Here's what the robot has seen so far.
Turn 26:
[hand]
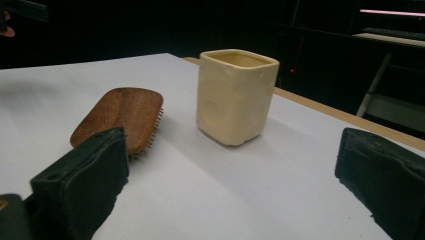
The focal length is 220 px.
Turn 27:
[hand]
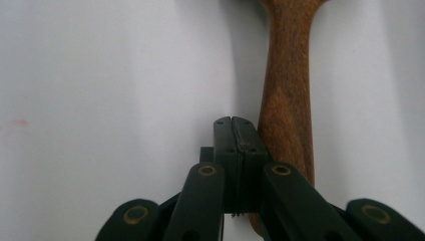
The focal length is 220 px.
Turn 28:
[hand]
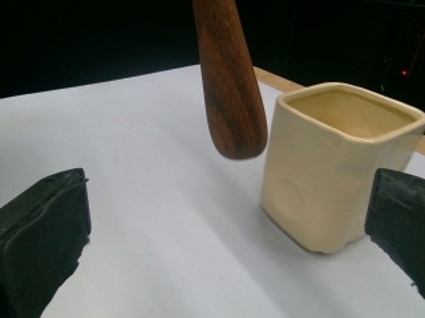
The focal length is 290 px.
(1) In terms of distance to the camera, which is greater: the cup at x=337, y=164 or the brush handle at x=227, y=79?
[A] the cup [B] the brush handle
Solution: [A] the cup
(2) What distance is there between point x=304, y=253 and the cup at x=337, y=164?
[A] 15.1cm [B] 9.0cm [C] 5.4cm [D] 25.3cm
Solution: [B] 9.0cm
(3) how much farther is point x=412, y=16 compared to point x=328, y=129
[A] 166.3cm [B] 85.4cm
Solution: [B] 85.4cm
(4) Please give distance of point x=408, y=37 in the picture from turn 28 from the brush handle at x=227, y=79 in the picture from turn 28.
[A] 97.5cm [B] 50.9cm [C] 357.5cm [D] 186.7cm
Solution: [D] 186.7cm
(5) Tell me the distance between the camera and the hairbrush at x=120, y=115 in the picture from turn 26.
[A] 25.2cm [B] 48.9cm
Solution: [A] 25.2cm
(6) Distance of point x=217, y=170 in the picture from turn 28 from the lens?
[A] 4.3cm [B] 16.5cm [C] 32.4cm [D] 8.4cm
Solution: [C] 32.4cm
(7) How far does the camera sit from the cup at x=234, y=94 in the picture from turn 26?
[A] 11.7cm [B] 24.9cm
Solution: [B] 24.9cm
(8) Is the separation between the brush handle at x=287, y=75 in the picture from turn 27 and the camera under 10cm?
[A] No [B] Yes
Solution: [B] Yes
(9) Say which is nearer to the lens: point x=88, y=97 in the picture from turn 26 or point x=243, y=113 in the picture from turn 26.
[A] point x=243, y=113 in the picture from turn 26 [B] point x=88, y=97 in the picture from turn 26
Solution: [A] point x=243, y=113 in the picture from turn 26
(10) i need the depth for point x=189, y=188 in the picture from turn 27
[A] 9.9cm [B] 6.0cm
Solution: [B] 6.0cm
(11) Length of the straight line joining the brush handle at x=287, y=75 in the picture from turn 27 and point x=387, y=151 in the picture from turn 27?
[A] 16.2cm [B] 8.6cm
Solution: [B] 8.6cm
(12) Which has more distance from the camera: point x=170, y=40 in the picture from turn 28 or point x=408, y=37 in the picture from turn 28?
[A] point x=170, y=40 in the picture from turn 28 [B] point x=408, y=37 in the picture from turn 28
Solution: [B] point x=408, y=37 in the picture from turn 28
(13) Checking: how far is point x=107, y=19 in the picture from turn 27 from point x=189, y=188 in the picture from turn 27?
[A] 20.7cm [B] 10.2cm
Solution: [B] 10.2cm
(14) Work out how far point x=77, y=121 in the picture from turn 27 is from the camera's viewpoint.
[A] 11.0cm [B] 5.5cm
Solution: [A] 11.0cm
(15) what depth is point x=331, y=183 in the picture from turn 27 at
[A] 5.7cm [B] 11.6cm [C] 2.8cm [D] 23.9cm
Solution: [B] 11.6cm
